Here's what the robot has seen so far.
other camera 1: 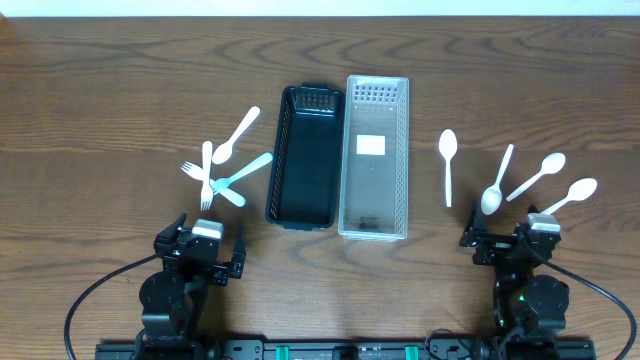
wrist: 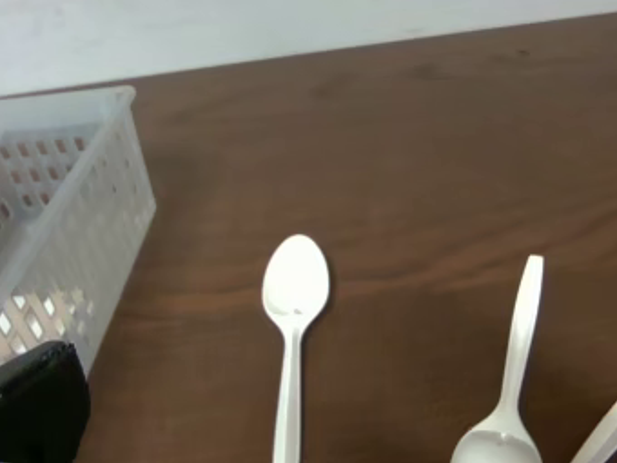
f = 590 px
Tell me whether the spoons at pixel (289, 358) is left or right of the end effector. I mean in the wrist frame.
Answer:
Left.
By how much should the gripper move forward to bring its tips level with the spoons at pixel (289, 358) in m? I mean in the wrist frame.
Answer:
0.166 m.
